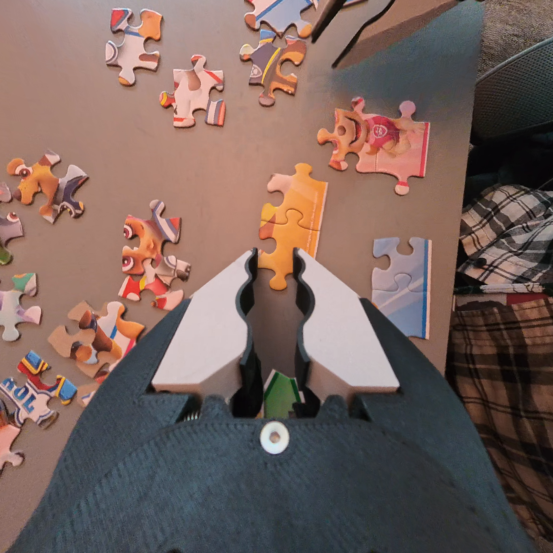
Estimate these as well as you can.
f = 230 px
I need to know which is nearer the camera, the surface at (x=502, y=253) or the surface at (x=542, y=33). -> The surface at (x=502, y=253)
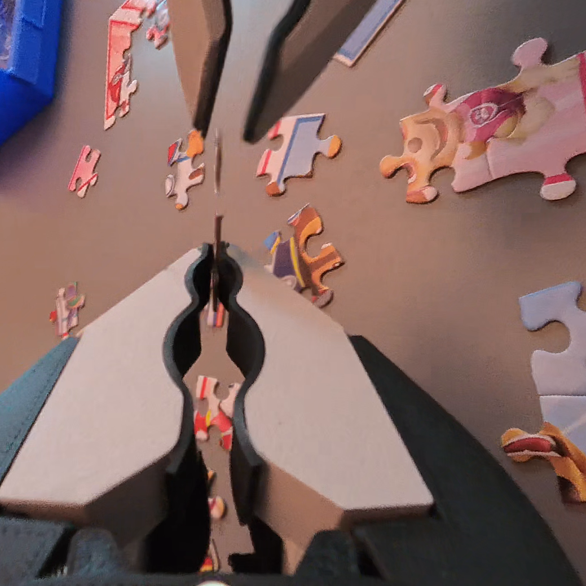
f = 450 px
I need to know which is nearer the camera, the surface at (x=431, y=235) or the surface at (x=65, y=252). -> The surface at (x=431, y=235)
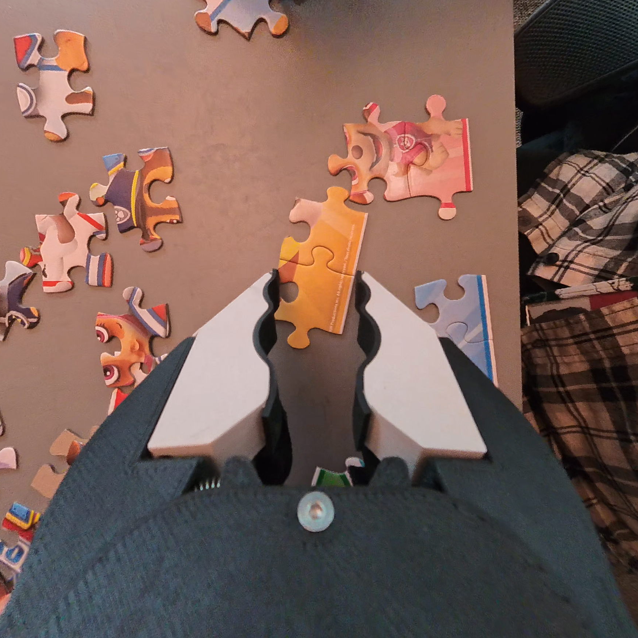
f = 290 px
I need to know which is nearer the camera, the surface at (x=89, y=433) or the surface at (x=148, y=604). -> The surface at (x=148, y=604)
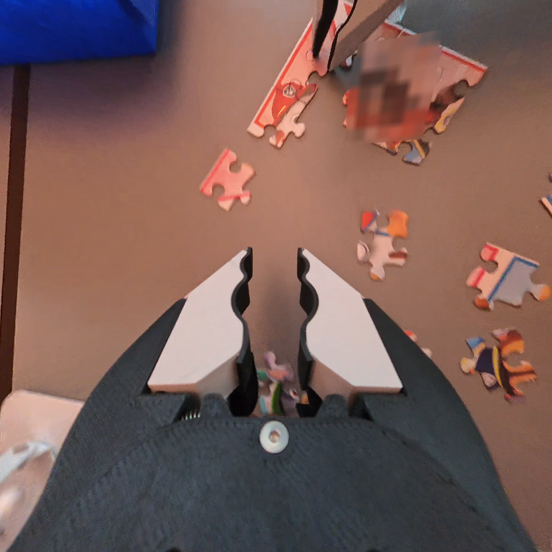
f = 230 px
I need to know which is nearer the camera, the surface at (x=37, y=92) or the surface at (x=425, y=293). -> The surface at (x=425, y=293)
